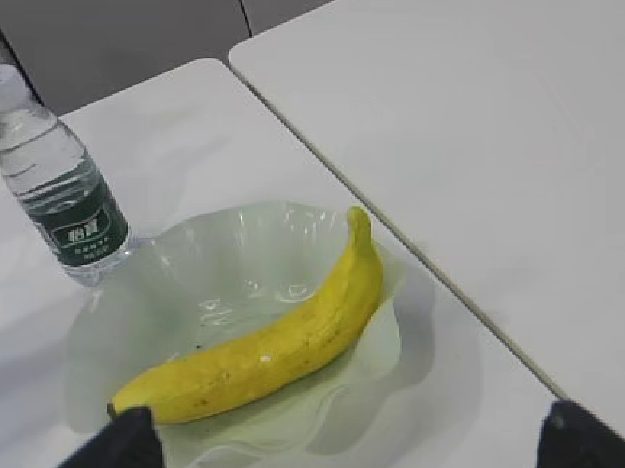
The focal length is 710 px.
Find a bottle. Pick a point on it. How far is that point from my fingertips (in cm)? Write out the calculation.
Where the fingertips would meet: pixel (344, 425), depth ≈ 12.1 cm
Bottle: pixel (50, 171), depth ≈ 50.7 cm
Ahead = object depth - fingertip depth = 50.7 - 12.1 = 38.6 cm
Right of the fingertips ≈ -21.2 cm
Down from the fingertips ≈ -9.9 cm
Straight-line distance = √(ahead² + right² + down²) = √(38.6² + (-21.2)² + (-9.9)²) = 45.1 cm
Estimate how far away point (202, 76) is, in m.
0.808
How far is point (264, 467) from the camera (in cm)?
44.0
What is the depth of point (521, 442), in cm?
42.2
